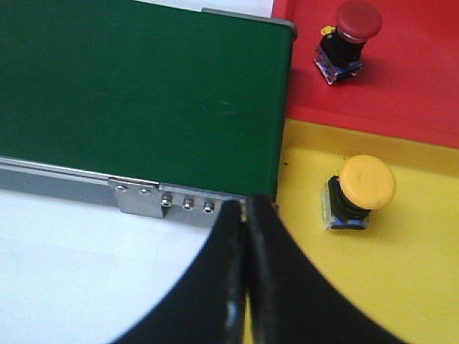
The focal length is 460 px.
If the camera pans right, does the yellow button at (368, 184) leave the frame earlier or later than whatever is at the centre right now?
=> later
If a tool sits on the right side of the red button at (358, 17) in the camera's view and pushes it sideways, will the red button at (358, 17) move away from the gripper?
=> no
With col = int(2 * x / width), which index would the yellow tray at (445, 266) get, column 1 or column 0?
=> column 1
